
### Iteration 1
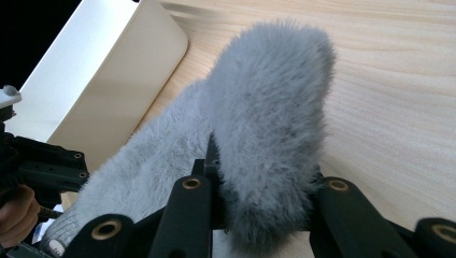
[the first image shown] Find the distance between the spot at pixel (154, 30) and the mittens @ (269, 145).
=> Around 0.27 meters.
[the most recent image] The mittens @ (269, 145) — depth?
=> Roughly 0.07 meters from the viewpoint.

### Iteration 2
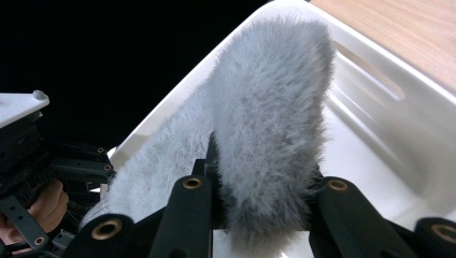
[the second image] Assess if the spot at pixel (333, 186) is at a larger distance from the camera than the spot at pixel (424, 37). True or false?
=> false
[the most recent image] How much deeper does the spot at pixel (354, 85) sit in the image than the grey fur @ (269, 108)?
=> My estimate is 0.14 meters.
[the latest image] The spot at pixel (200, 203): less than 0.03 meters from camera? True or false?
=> false
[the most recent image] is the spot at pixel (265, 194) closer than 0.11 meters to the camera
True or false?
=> true
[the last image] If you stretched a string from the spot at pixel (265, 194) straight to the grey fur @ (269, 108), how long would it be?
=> I'd say 0.03 meters.
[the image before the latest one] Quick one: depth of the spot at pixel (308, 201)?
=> About 0.07 meters.
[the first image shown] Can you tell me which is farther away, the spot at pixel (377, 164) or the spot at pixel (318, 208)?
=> the spot at pixel (377, 164)
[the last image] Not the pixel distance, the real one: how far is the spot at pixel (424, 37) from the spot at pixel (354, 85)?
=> Estimated: 0.08 meters.
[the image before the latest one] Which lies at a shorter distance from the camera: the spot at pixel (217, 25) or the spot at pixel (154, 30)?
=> It looks like the spot at pixel (154, 30) is nearer.
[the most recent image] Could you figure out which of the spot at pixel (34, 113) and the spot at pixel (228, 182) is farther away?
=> The spot at pixel (34, 113), by depth.
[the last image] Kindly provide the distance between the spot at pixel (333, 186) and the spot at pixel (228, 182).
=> approx 0.03 meters
